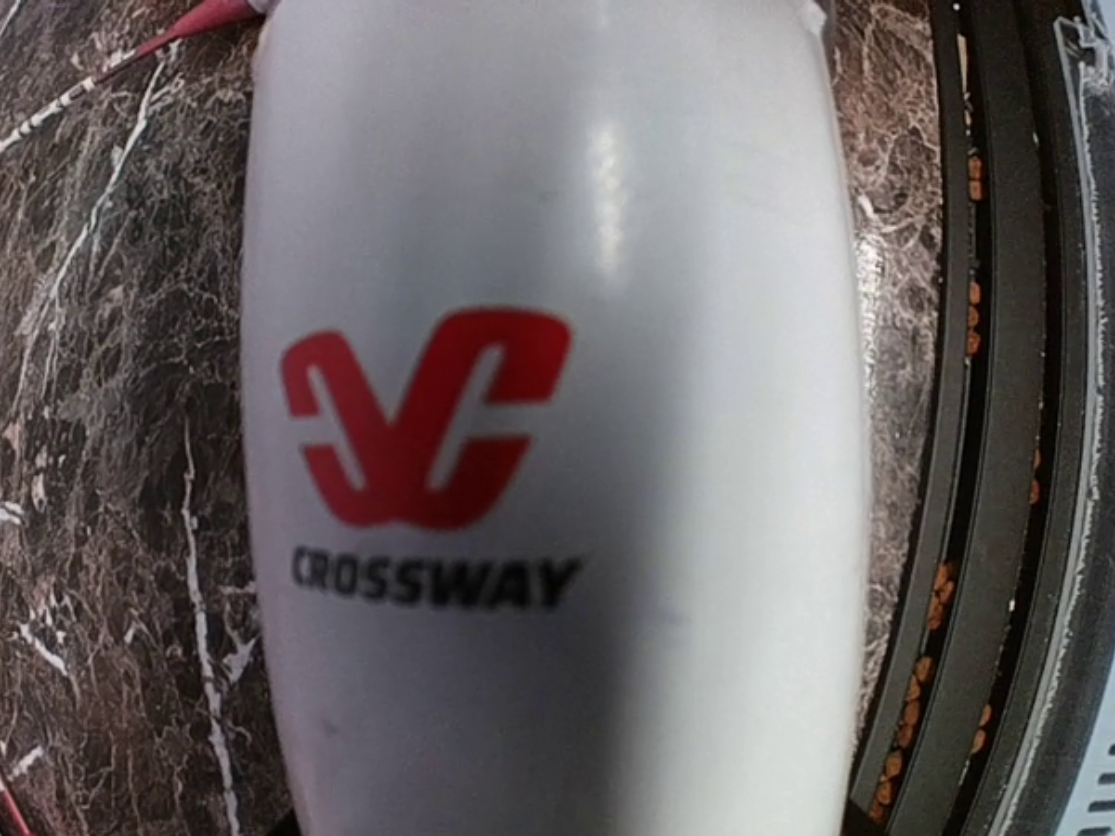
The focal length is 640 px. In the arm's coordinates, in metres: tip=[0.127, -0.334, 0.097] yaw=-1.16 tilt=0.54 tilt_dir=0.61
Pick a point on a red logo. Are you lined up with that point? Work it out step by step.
Red logo: at (396, 450)
Where the gripper would land: (605, 668)
Offset right in the image ≈ -0.007 m
Offset up in the image ≈ 0.049 m
Image right, in the arm's axes = (cos(yaw), sin(yaw)) = (cos(-1.16), sin(-1.16)) = (0.399, -0.917)
Image up, in the arm's axes = (-sin(yaw), cos(yaw)) = (0.917, 0.399)
Move = offset right × image right + offset up × image up = -0.007 × (0.399, -0.917) + 0.049 × (0.917, 0.399) = (0.042, 0.026) m
Goal = tip + move = (0.127, -0.334) + (0.042, 0.026) = (0.169, -0.308) m
Length of the move = √(0.042² + 0.026²) = 0.049 m
Lined up (within 0.02 m)? 0.049 ≥ 0.02, so no
